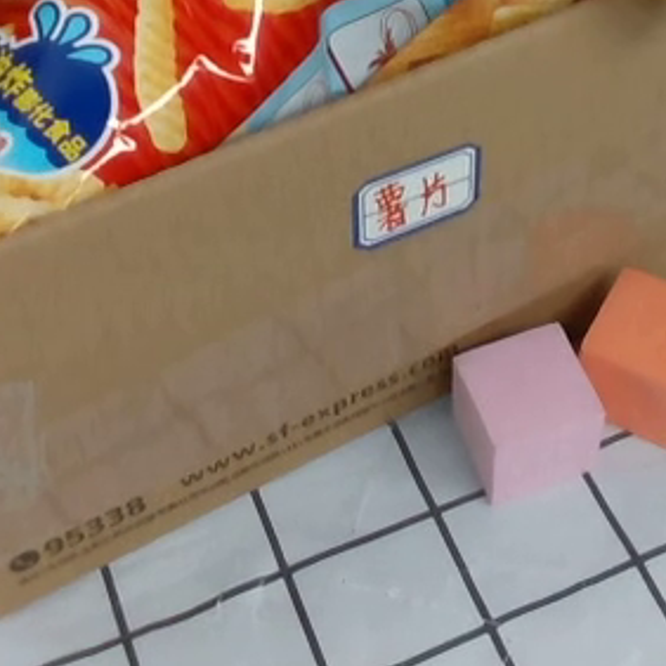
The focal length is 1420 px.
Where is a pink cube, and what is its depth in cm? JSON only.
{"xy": [530, 409], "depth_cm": 43.0}
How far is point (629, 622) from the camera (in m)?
0.424
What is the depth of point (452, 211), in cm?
39.3
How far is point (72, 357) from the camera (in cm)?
35.3
